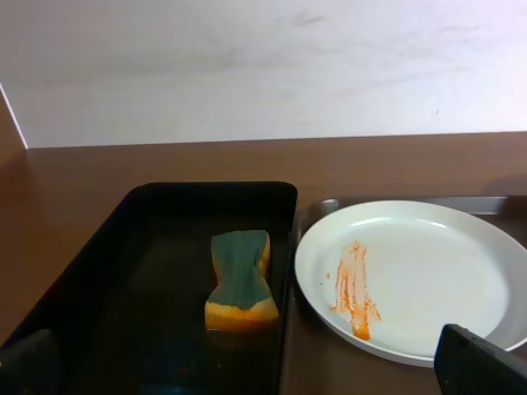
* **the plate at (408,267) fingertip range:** 276 millimetres
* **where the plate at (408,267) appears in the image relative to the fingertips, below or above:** Above
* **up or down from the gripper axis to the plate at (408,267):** Down
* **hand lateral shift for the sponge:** Left by 7 millimetres
